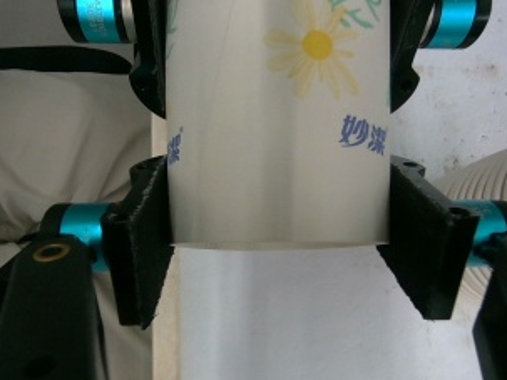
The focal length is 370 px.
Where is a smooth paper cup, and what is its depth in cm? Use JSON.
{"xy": [276, 111], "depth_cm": 6.8}
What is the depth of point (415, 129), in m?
0.23
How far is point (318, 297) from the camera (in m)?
0.21
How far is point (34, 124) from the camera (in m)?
0.36
